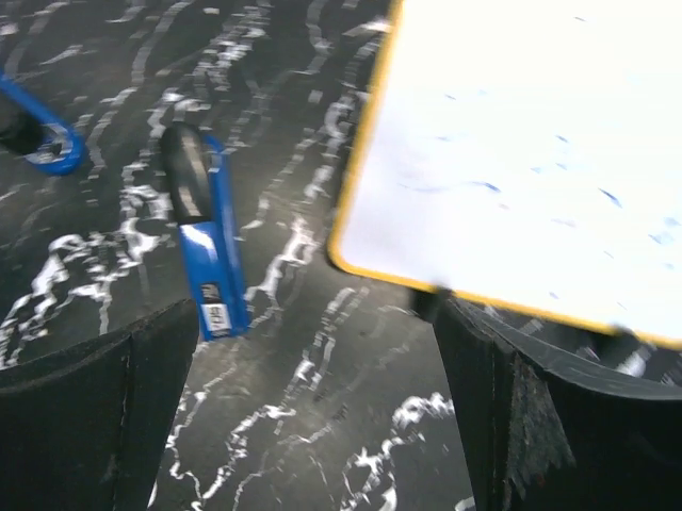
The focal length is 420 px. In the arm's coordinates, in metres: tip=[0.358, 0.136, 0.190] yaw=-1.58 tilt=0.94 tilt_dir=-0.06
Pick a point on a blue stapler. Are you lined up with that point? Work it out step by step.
Blue stapler: at (195, 165)
Where the gripper would land if it went straight down: (310, 295)
Error right in the image ≈ -0.074 m
Error up in the image ≈ 0.083 m
Image right, in the arm's axes = (cos(yaw), sin(yaw)) = (cos(-1.58), sin(-1.58)) = (-0.009, -1.000)
Image up, in the arm's axes = (-sin(yaw), cos(yaw)) = (1.000, -0.009)
Move = error right × image right + error up × image up = -0.074 × (-0.009, -1.000) + 0.083 × (1.000, -0.009) = (0.084, 0.073) m
New position = tip + move = (0.358, 0.136) + (0.084, 0.073) = (0.442, 0.209) m
Length of the move = √(0.084² + 0.073²) = 0.111 m
Lined up (within 0.02 m)? 0.111 ≥ 0.02, so no
